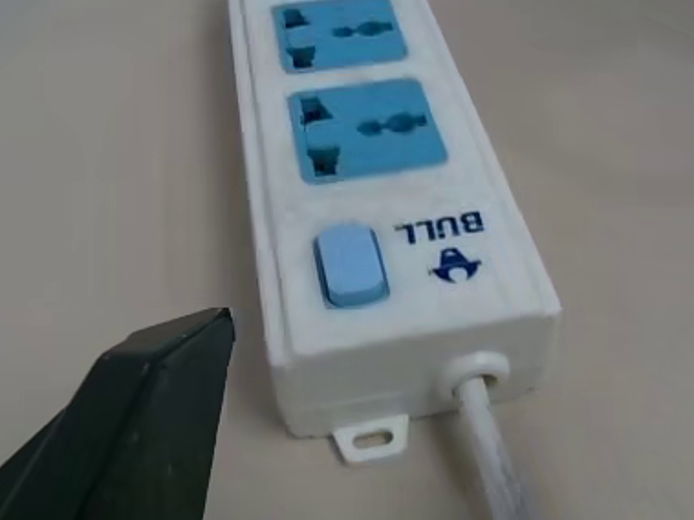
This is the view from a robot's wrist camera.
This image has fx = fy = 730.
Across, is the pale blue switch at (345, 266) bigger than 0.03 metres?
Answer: no
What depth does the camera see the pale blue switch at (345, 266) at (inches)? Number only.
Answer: 5.5
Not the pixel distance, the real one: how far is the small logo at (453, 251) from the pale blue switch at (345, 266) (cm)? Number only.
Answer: 2.2
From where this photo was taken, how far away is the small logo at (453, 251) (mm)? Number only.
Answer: 144
